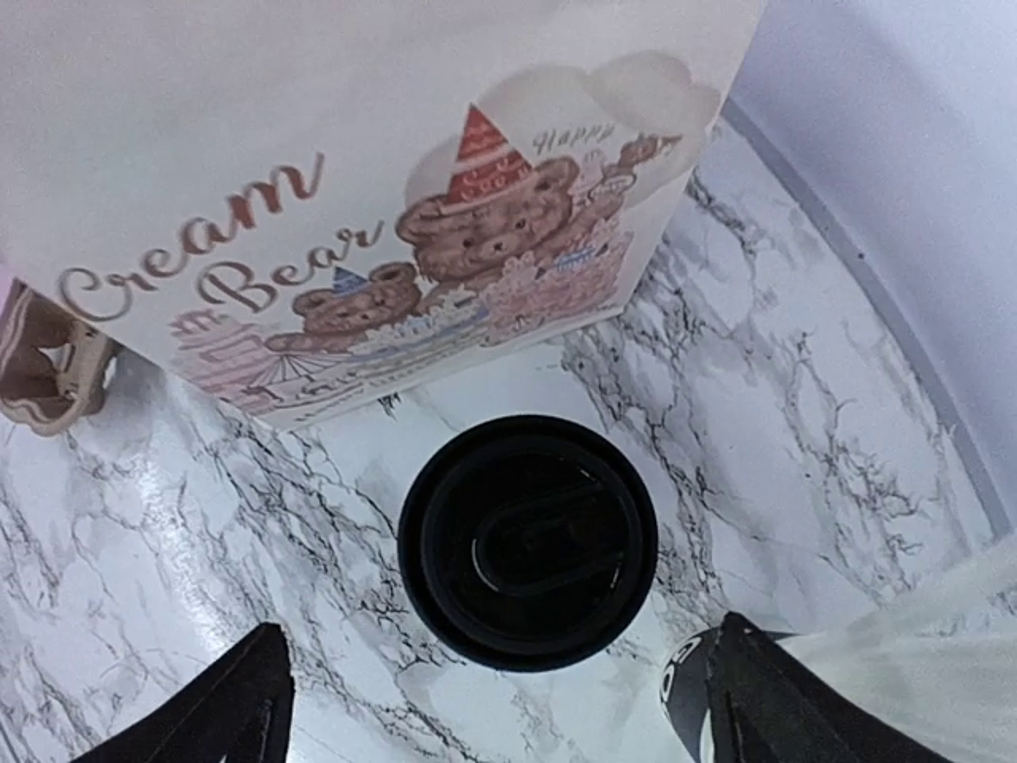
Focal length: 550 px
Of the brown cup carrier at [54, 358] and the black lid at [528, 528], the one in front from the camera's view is the black lid.
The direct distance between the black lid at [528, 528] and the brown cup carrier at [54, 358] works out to 35 centimeters.
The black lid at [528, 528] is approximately 8 centimeters in width.
